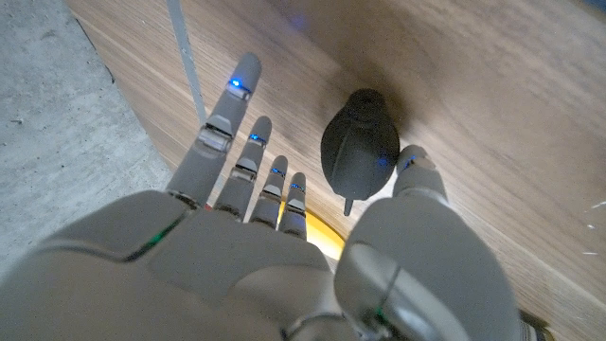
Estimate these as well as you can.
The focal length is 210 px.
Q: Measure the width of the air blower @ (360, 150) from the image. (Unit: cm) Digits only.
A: 5.0
